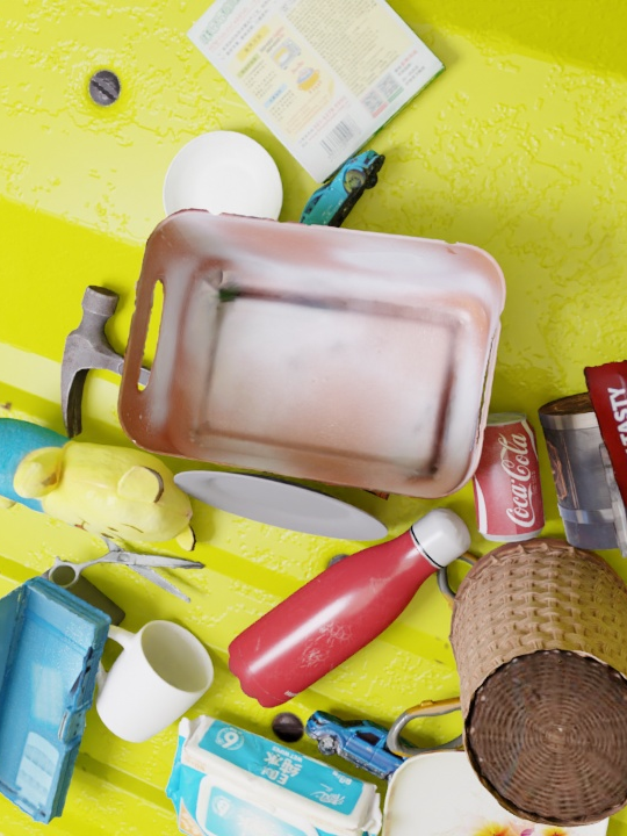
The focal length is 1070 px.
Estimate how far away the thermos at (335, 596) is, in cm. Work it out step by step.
Edge pixels: (239, 684), (463, 521)
True size parallel to the image plane ≈ 23.7 cm
Apparent size = √((463 - 239)² + (684 - 521)²) = 277 px
Depth = focal length · true size / apparent size = 1070 · 23.7 / 277 = 91.5 cm
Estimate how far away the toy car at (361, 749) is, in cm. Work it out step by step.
Edge pixels: (307, 720), (404, 760)
True size parallel to the image plane ≈ 9.3 cm
Apparent size = √((404 - 307)² + (760 - 720)²) = 105 px
Depth = focal length · true size / apparent size = 1070 · 9.3 / 105 = 94.8 cm
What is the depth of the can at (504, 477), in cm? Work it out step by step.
Edge pixels: (499, 412), (513, 542)
True size parallel to the image plane ≈ 10.5 cm
Apparent size = √((513 - 499)² + (542 - 412)²) = 131 px
Depth = focal length · true size / apparent size = 1070 · 10.5 / 131 = 85.8 cm
